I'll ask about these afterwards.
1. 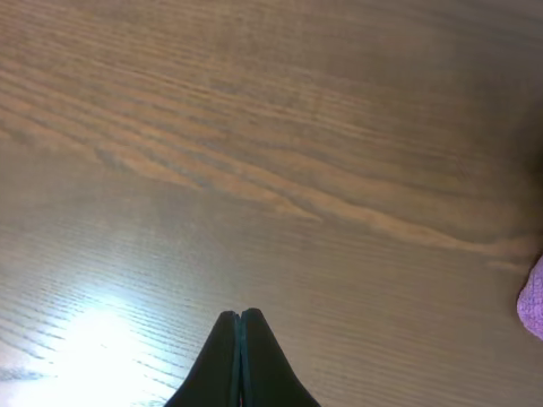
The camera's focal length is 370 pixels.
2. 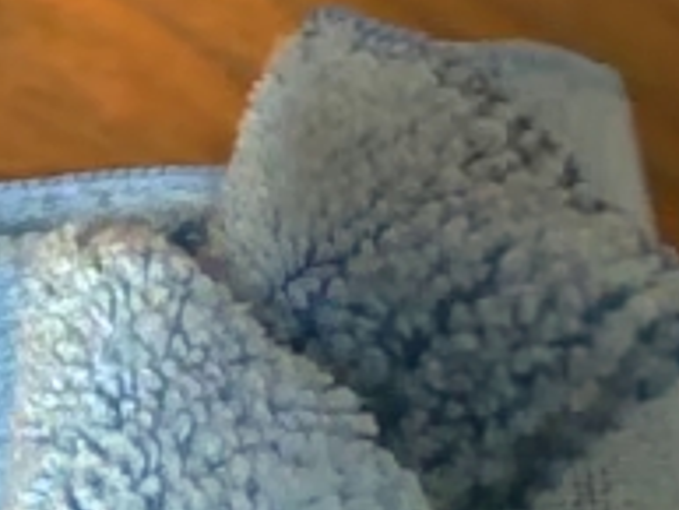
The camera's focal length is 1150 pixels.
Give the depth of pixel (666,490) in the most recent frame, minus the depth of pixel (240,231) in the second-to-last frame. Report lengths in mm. -126 millimeters
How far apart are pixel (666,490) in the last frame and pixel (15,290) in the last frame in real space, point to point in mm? approx. 104 millimeters
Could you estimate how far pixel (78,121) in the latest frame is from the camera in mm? approx. 178 millimeters
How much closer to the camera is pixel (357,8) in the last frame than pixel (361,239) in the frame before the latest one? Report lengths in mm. 120 millimeters
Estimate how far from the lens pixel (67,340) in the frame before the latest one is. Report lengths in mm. approx. 298 millimeters
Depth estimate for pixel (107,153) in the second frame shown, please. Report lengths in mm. approx. 178 millimeters
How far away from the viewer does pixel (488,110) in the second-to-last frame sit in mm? approx. 331 millimeters
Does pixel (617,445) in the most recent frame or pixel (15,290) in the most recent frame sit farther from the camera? pixel (617,445) in the most recent frame
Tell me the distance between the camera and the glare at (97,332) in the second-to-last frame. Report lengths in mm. approx. 300 millimeters
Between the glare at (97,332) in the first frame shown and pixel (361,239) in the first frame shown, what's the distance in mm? approx. 238 millimeters
